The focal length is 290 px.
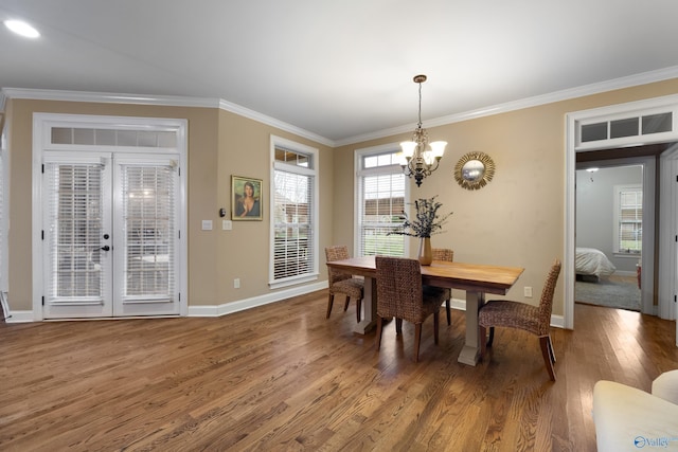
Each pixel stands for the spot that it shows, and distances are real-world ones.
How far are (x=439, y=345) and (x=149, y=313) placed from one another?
3.43 meters

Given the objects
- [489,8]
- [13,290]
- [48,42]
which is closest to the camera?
[489,8]

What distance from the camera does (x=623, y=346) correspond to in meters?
2.76

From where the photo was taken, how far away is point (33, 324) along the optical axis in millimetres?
3268

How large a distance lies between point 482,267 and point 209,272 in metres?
3.21

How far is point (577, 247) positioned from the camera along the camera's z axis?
6.95m

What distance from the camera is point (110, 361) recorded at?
2445mm

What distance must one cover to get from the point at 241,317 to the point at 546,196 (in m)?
4.02

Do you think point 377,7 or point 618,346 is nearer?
point 377,7

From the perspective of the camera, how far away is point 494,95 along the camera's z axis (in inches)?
134

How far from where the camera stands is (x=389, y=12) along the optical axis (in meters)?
2.06

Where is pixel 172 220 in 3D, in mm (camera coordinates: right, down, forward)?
(-2110, -67, 3609)

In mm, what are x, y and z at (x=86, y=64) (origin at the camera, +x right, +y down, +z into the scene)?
(-2441, -1566, 2758)

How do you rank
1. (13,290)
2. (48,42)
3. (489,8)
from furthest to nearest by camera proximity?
1. (13,290)
2. (48,42)
3. (489,8)

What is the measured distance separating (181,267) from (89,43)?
2.39 meters

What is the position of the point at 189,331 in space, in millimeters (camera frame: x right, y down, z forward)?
(-1643, 1161, 3129)

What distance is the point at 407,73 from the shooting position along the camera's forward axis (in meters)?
2.92

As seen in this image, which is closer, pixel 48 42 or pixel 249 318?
pixel 48 42

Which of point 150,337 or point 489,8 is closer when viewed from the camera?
point 489,8

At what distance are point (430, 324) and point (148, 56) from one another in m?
4.03

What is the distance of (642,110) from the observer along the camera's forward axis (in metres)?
2.96

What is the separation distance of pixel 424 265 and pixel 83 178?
4111 mm

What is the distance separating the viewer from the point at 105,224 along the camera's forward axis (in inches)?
136
